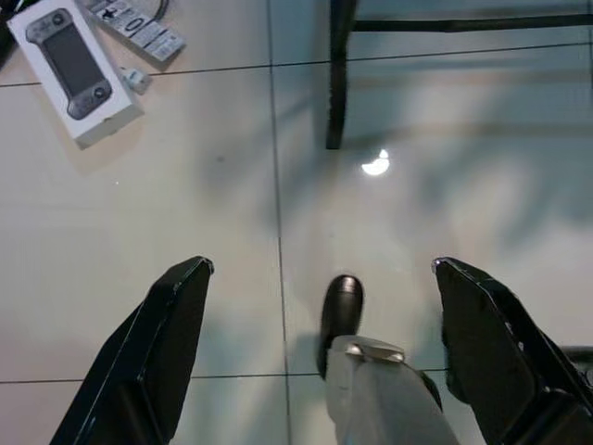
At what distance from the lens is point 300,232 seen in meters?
0.681

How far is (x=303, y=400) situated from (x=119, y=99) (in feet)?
2.052

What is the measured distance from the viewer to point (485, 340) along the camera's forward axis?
0.085m

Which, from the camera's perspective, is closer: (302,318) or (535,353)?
(535,353)

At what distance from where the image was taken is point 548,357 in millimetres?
71

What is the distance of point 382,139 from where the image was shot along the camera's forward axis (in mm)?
678

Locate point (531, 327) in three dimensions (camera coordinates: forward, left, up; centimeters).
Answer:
(7.7, -4.8, -2.2)

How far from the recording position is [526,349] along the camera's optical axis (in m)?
0.073

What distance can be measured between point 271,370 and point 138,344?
65.7 cm

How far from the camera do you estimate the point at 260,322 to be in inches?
26.90

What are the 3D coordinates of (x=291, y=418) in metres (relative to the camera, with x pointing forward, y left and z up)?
(0.678, 0.015, -0.358)

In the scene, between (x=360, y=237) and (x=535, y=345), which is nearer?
(x=535, y=345)

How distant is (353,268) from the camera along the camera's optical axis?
26.55 inches

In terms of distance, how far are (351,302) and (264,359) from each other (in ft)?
0.630

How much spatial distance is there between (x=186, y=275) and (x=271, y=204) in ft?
1.962

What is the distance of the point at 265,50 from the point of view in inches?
27.37

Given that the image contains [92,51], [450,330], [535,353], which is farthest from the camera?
[92,51]

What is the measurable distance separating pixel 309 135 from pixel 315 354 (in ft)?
1.294

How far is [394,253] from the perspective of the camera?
26.41 inches

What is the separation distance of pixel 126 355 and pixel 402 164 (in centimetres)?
65.6

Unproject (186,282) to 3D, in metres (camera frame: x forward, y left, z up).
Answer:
(0.089, 0.027, -0.015)

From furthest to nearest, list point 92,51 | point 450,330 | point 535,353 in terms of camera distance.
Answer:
point 92,51, point 450,330, point 535,353

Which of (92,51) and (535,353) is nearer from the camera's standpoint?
(535,353)
